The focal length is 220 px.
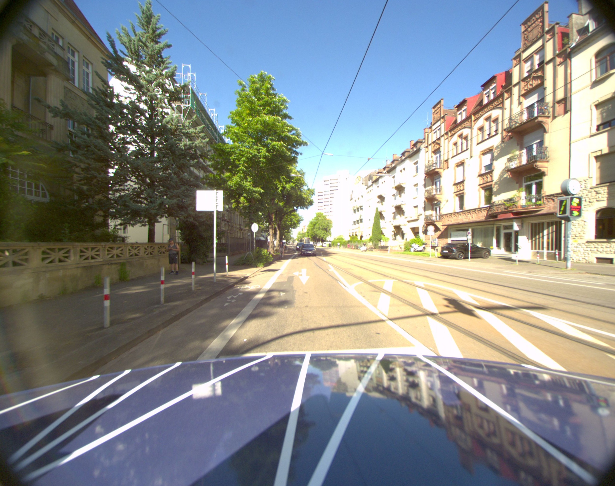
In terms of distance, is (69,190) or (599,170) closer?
(69,190)

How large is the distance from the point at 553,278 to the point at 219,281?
1637 cm

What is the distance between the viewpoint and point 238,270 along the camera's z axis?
12.9 meters

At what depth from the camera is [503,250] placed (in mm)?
20830

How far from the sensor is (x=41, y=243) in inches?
300

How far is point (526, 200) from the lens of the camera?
17877mm

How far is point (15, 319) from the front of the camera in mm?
4419

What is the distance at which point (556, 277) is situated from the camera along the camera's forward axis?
1114cm

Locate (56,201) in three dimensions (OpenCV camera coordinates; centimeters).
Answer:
(-913, -161, 783)

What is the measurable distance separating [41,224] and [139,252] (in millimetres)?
3060

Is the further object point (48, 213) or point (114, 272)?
point (48, 213)

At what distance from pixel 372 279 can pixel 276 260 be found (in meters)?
12.7

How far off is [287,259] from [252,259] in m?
7.41

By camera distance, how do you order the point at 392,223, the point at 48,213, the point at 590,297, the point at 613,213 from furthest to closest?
the point at 392,223, the point at 613,213, the point at 48,213, the point at 590,297

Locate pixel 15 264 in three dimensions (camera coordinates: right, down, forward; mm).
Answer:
(-6576, 414, 4840)

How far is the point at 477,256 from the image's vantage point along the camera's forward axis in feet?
63.7

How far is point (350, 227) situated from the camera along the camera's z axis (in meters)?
71.2

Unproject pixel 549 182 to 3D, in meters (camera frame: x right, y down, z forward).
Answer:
(18.50, -4.81, 16.62)

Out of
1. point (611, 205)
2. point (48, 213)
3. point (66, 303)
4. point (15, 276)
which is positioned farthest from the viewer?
point (611, 205)

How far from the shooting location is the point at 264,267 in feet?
49.1

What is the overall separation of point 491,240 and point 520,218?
365 cm

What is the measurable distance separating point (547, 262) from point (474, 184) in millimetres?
10939

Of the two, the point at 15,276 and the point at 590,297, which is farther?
the point at 590,297
